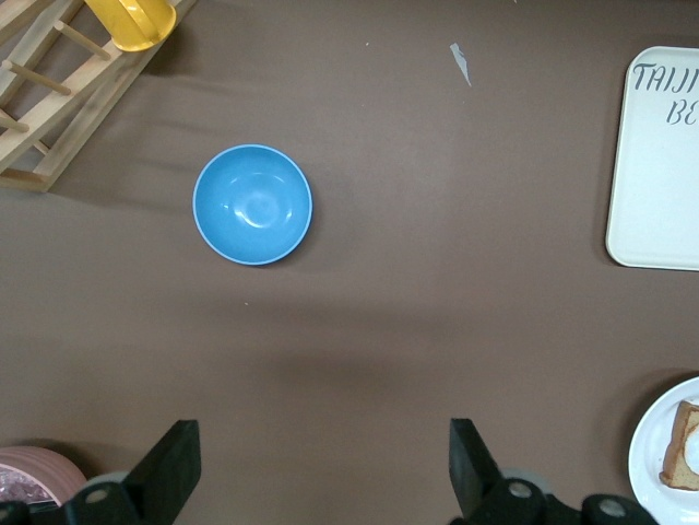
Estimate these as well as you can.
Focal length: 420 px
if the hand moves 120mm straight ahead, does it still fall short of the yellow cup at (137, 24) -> yes
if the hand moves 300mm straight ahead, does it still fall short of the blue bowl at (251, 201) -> yes
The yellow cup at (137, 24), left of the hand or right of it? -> left
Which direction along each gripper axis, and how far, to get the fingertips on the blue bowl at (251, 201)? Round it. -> left by 11cm, up by 11cm, forward by 36cm
